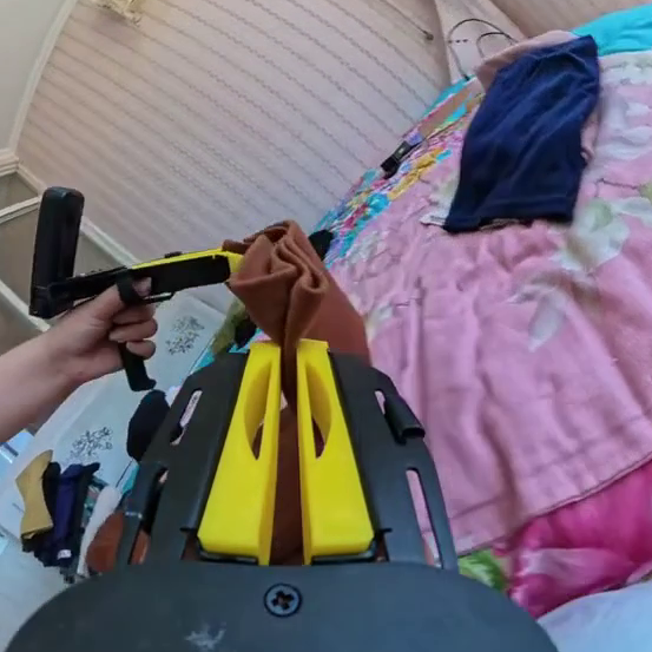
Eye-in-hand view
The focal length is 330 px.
Question: Okay, the spot at (408, 228) versus the spot at (188, 93): which one's closer to the camera?
Answer: The spot at (408, 228)

Question: Okay, the spot at (204, 522) versus the spot at (383, 84): which one's closer to the camera?
Answer: The spot at (204, 522)

Question: Okay, the spot at (204, 189) versus the spot at (498, 254): which one's closer to the camera?
Answer: The spot at (498, 254)

Question: From where this photo was taken, how far away is the spot at (311, 171)? Report lengths in m. Round it.
Answer: 1.9 meters

Question: Compute the norm of the vector from the spot at (204, 522) to the spot at (311, 171). Report lengths in m. Round it.
Answer: 2.1 meters

Question: How far is the spot at (498, 254) from the spot at (188, 93)? Report lengths in m. Round it.
Answer: 2.2 meters

